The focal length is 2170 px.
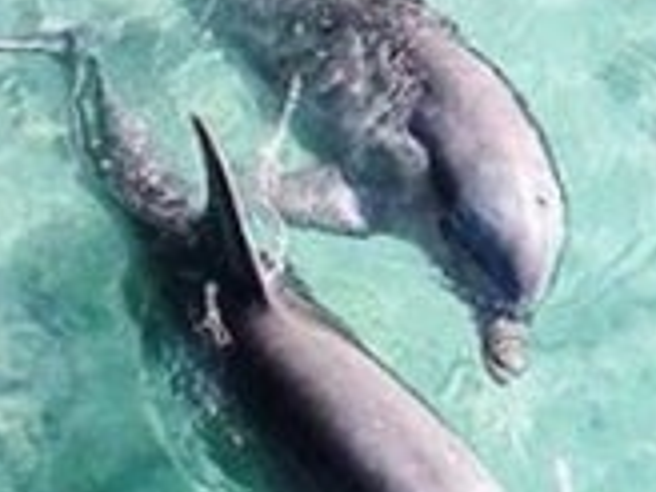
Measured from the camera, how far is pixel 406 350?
5.24 m

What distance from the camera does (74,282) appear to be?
223 inches

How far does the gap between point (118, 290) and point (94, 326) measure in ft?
0.36

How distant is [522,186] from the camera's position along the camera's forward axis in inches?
177

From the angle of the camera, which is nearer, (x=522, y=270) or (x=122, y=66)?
(x=522, y=270)

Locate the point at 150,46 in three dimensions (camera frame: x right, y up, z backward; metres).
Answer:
(-0.50, 0.56, -6.09)

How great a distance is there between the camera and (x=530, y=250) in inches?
176

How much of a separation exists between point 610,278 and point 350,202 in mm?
880

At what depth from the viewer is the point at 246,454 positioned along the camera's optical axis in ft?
14.1

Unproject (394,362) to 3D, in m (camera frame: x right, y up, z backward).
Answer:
(0.16, -0.28, -5.21)

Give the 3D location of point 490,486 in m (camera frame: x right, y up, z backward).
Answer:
(0.29, -0.43, -3.92)

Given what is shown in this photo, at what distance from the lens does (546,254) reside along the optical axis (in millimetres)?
4504

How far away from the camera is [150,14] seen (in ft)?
20.3

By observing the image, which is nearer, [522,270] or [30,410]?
[522,270]

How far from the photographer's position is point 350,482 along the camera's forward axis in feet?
12.8

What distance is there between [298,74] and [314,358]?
1228 millimetres

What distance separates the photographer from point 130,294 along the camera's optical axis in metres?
4.76

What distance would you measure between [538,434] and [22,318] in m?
1.38

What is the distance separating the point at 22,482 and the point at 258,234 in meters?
0.85

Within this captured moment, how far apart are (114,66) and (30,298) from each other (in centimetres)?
77
